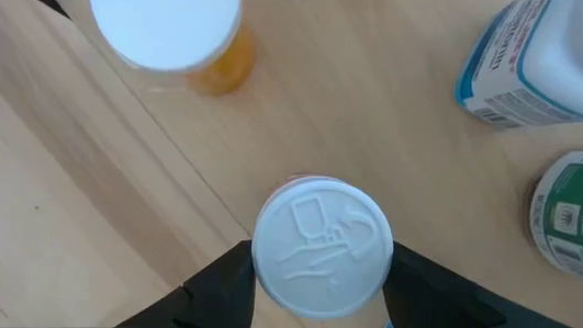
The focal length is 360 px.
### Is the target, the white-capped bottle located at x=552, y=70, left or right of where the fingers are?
From what I can see, right.

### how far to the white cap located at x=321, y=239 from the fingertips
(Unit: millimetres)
Something like 17 millimetres.

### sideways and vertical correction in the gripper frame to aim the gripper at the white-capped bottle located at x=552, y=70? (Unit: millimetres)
Move 72 millimetres right and 53 millimetres up.

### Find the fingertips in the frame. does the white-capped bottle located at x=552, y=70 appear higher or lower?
In the frame, the white-capped bottle located at x=552, y=70 appears higher than the fingertips.

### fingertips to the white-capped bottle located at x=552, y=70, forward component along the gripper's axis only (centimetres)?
2.0 centimetres in the pointing direction.

